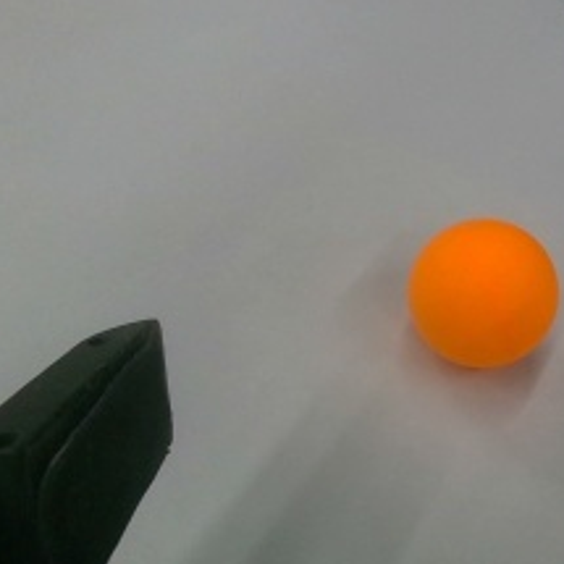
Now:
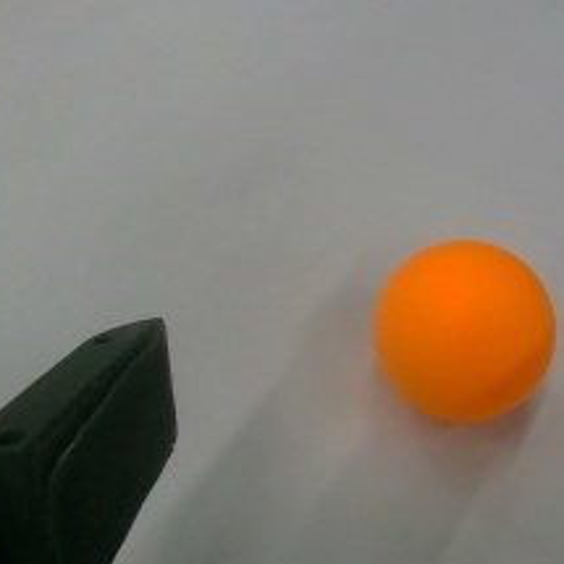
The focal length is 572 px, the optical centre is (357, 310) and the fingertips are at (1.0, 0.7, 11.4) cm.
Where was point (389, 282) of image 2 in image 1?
[420, 254]
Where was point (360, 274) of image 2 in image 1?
[391, 256]
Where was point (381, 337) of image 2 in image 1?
[414, 300]
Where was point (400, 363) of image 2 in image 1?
[429, 320]
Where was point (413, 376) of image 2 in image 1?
[440, 330]
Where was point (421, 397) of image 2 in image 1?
[446, 347]
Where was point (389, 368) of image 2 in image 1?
[421, 324]
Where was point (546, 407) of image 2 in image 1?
[553, 362]
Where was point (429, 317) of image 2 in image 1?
[454, 280]
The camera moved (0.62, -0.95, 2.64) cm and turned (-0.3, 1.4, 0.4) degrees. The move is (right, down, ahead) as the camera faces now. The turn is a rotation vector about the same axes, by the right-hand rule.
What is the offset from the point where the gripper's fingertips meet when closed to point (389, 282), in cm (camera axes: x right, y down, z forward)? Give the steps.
Same point in image 1: (420, 254)
Lens distortion: small
Corrected for the turn = (420, 254) rotated by (0.3, -1.4, -0.4) degrees = (406, 251)
Parallax in y = 251 - 282 = -31 px
Pixels from centre = 251 - 310 = -59 px
Depth = (focal length × move down - pixels from centre × move ahead) / parallax = (572 × (-0.95) - (-59) × 2.64) / (-31) = (-543.4 - (-155.76)) / (-31) = -387.64 / (-31) = 12.5 cm
Right of the camera = (x - centre x) × depth / focal length = (389 - 357) × 12.5 / 572 = 0.7 cm
Down from the camera = (y - centre y) × depth / focal length = (282 - 310) × 12.5 / 572 = -0.6 cm
From the fingertips = (right, down, depth) - fingertips = (0.7, -0.6, 12.5) - (1.0, 0.7, 11.4) = (-0.3, -1.3, 1.1) cm
Between the fingers? no
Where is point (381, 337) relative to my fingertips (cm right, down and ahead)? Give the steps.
Same point in image 1: (414, 300)
Lens distortion: small
Corrected for the turn = (414, 300) rotated by (0.3, -1.4, -0.4) degrees = (400, 297)
Parallax in y = 297 - 337 = -40 px
Pixels from centre = 297 - 310 = -13 px
Depth = (focal length × move down - pixels from centre × move ahead) / parallax = (572 × (-0.95) - (-13) × 2.64) / (-40) = (-543.4 - (-34.32)) / (-40) = -509.08 / (-40) = 12.7 cm
Right of the camera = (x - centre x) × depth / focal length = (381 - 357) × 12.7 / 572 = 0.5 cm
Down from the camera = (y - centre y) × depth / focal length = (337 - 310) × 12.7 / 572 = 0.6 cm
From the fingertips = (right, down, depth) - fingertips = (0.5, 0.6, 12.7) - (1.0, 0.7, 11.4) = (-0.5, -0.1, 1.3) cm
Between the fingers? maybe
